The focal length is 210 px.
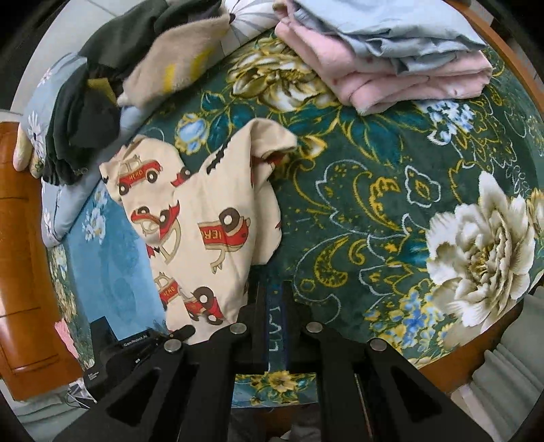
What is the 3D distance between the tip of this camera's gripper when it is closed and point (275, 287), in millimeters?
118

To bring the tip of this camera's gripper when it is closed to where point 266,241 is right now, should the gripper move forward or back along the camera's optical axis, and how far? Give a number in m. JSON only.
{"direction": "forward", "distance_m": 0.097}

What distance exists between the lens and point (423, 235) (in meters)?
0.193

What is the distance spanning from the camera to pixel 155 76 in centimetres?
21.7

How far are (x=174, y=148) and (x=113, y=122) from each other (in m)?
0.181

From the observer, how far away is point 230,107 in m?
0.254

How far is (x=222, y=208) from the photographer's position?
7.78 inches

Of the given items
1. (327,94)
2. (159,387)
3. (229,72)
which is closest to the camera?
(159,387)

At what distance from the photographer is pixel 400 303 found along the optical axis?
0.667 feet

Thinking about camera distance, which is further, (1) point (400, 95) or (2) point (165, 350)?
(1) point (400, 95)

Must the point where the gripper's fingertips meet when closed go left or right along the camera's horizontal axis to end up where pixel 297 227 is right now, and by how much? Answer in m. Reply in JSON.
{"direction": "right", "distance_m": 0.027}

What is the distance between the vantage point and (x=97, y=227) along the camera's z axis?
0.387 m

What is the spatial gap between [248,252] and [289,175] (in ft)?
0.325

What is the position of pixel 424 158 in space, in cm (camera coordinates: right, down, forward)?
(18.1, -8.9, 18.8)

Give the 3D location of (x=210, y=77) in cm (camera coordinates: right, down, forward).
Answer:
(-10.3, -25.9, 26.4)

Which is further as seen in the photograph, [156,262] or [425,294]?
[156,262]

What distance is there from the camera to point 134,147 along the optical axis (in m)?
0.266

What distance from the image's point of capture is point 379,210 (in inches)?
8.15

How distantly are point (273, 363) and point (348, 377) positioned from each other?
0.244 m

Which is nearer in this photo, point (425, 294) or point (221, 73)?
point (425, 294)

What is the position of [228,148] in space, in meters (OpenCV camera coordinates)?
(-0.044, -0.084, 0.191)

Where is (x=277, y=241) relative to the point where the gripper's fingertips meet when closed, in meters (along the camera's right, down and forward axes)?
(0.004, -0.027, 0.099)

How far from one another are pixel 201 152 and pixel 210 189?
0.348ft

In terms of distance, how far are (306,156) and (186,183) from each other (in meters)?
0.141

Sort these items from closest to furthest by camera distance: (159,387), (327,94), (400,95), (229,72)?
1. (159,387)
2. (400,95)
3. (327,94)
4. (229,72)

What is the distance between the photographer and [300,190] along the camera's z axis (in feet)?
0.753

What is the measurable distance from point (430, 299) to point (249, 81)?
1.247 feet
